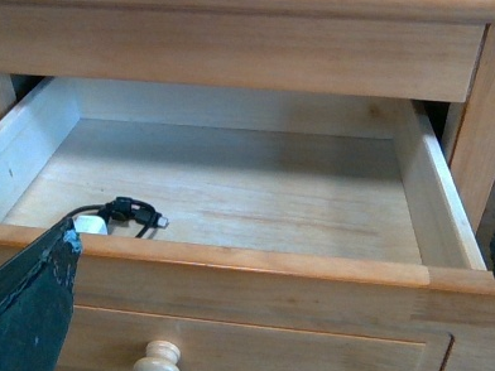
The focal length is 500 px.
nearest fingertip candidate the charger at column 118, row 217 vs the round pale knob at column 159, row 364: The round pale knob
